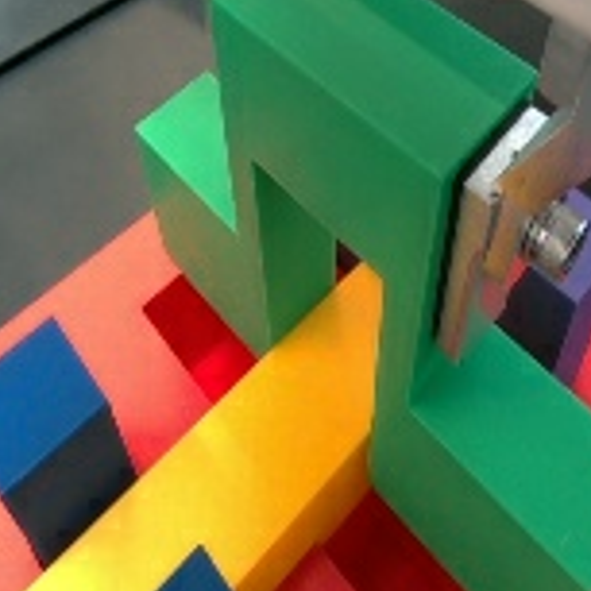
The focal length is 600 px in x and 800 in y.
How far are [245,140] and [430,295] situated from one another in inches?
2.11

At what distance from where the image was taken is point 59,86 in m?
0.413

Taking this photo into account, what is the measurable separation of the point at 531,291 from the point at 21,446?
0.467 ft

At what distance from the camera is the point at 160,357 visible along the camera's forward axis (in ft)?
0.756

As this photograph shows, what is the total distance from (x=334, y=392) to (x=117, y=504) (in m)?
0.068

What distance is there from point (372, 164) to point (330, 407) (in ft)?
0.270

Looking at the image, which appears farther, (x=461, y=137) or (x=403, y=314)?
(x=403, y=314)

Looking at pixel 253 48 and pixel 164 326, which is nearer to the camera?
pixel 253 48

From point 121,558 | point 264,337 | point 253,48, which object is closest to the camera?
point 253,48

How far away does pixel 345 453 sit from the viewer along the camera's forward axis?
0.175 meters

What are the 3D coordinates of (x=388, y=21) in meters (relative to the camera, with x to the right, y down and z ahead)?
(0.019, -0.041, 0.123)

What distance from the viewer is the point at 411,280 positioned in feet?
0.395

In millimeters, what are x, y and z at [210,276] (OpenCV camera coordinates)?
(-28, -5, 207)

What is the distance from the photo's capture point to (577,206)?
0.178 metres

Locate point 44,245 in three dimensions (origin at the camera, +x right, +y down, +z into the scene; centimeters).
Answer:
(-13.8, -2.0, 34.0)

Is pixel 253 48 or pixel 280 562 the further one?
pixel 280 562

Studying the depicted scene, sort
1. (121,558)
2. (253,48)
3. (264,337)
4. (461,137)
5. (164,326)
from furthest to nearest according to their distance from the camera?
(164,326) → (264,337) → (121,558) → (253,48) → (461,137)

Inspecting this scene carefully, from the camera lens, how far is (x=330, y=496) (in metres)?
0.179

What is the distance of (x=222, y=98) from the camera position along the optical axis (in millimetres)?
146

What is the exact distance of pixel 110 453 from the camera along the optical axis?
0.167 meters

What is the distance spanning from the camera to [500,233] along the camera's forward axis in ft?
0.352

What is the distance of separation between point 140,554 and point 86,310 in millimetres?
103
